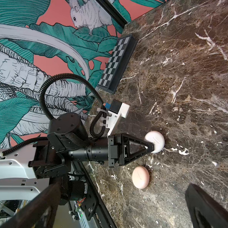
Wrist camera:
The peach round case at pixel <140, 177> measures 1.8 inches across.
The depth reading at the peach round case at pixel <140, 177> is 12.3 inches.
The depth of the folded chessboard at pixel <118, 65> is 21.6 inches.
